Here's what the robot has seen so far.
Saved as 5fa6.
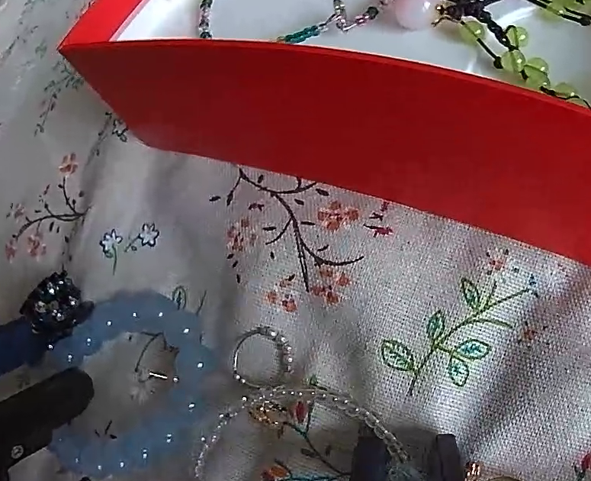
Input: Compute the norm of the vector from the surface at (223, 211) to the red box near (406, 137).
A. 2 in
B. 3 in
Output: B
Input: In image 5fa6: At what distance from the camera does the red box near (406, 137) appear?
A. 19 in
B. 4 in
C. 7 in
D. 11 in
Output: B
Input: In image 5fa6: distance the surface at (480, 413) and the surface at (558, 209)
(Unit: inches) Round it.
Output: 2 in
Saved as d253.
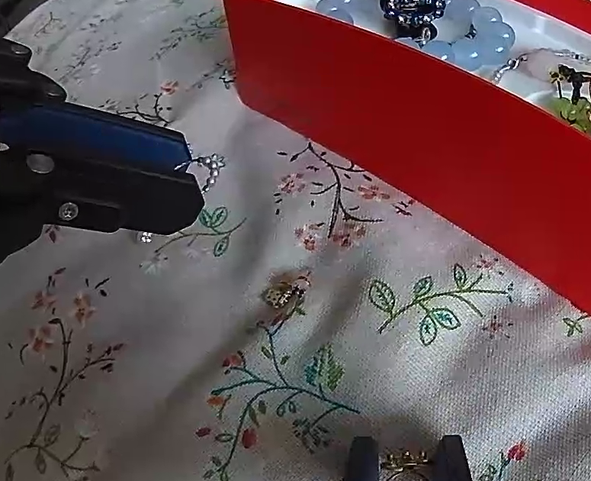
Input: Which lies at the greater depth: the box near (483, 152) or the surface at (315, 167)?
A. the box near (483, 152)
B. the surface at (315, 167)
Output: B
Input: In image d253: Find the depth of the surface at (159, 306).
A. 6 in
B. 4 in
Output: A
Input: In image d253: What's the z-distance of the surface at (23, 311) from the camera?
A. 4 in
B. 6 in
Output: B
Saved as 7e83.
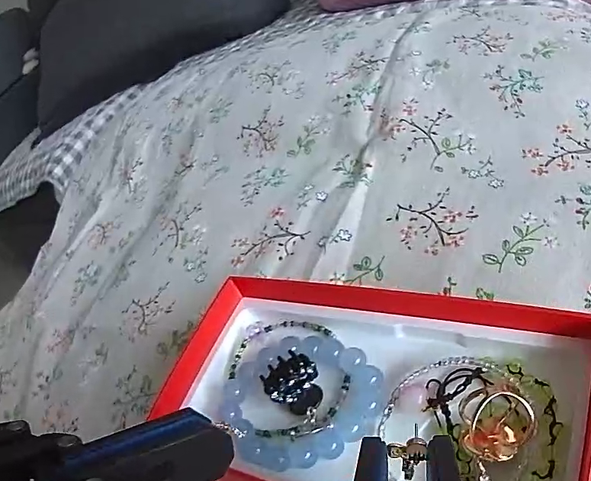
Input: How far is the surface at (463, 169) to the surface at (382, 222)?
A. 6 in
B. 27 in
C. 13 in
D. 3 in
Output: D
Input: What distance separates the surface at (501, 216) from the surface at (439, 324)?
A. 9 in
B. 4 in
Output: B
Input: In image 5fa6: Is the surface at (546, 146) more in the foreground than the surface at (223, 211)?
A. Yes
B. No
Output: A
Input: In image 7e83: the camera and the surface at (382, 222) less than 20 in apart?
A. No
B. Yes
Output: B
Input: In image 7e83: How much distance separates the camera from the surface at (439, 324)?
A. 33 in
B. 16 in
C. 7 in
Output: C
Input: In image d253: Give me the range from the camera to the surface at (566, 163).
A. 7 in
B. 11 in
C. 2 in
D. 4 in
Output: D
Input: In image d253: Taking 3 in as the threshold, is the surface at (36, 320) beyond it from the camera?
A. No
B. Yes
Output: B
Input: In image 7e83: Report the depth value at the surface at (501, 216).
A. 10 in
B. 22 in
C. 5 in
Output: A
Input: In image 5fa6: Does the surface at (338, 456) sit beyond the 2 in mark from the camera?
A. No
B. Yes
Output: B
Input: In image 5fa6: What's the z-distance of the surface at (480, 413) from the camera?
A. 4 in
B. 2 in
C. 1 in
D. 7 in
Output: A
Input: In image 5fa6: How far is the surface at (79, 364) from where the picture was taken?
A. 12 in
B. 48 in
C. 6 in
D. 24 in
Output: C
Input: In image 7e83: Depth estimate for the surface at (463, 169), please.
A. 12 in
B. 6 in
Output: A
